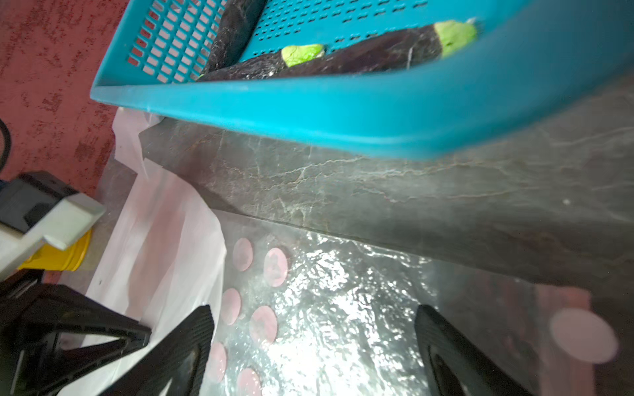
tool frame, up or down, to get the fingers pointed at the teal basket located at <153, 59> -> It's up.
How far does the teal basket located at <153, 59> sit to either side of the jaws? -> 180mm to the left, roughly.
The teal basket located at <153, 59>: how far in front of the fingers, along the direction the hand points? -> 218mm from the fingertips.
